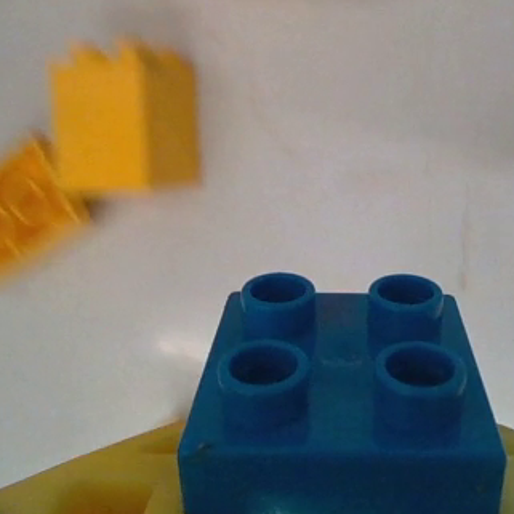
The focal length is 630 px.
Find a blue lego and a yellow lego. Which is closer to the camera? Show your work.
Blue lego: at (341, 457), depth: about 5.5 cm
Yellow lego: at (15, 212), depth: about 20.5 cm
Compare the depths: 5.5 < 20.5
Closer: blue lego
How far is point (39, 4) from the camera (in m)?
0.22
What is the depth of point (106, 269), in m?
0.22
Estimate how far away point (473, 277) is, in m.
0.18
